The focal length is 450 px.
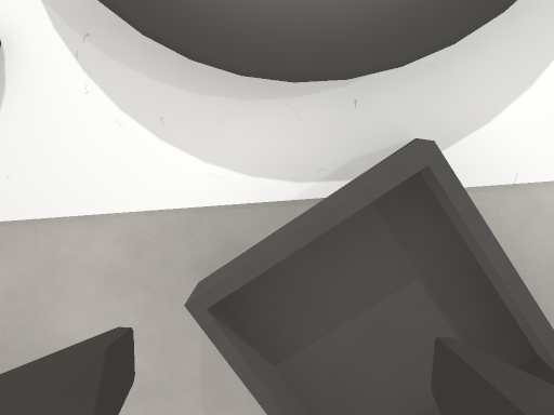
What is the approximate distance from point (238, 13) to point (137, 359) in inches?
6.57

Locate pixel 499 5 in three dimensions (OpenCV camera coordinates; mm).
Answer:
(82, -74, 165)

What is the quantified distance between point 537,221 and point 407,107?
0.08 m

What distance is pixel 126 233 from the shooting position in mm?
211

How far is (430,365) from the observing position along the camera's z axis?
211 mm

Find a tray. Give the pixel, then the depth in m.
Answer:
(371,296), 0.206 m

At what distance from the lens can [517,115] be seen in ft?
0.63

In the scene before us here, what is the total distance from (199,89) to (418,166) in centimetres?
9.7

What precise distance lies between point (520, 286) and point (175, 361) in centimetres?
15.9

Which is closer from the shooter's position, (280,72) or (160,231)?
(280,72)

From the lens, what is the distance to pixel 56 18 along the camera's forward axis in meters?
0.19

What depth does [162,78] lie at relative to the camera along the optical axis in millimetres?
195

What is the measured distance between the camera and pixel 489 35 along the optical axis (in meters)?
0.19

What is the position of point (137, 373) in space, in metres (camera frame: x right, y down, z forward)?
(-0.069, 0.083, 0.224)

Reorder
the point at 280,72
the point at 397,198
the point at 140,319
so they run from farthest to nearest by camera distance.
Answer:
1. the point at 140,319
2. the point at 397,198
3. the point at 280,72

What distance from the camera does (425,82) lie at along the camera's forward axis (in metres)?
0.19

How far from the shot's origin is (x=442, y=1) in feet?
0.56
